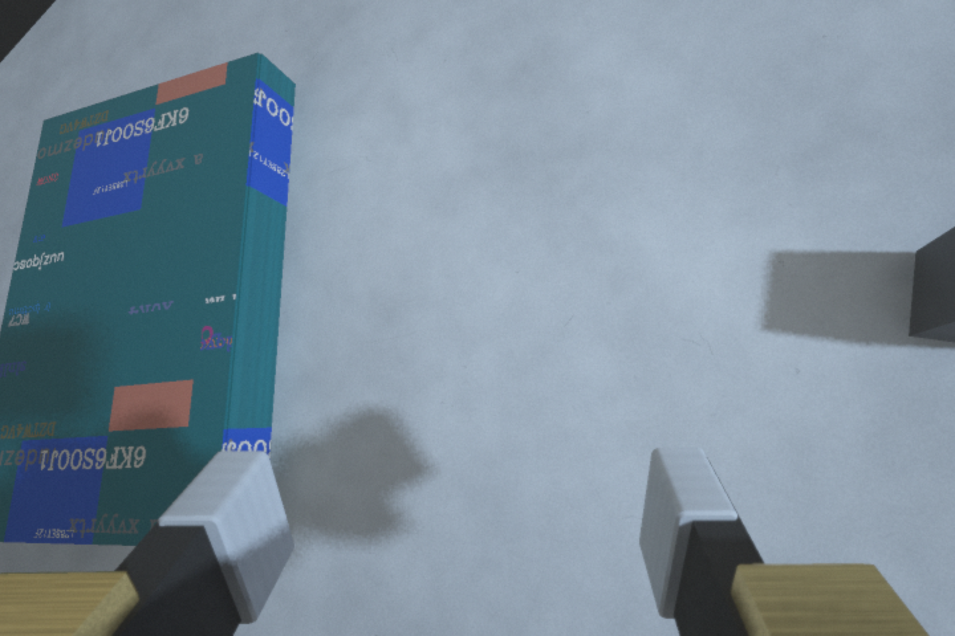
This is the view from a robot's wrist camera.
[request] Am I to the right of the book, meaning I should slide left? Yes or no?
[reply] Yes
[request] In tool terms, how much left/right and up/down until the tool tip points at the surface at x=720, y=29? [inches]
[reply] The move is 3.4 in to the right and 3.9 in up.
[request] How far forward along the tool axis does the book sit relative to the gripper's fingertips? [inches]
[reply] 4.6 in along the approach axis.
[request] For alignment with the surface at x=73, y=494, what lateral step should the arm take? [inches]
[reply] Something like 6.7 in to the left.
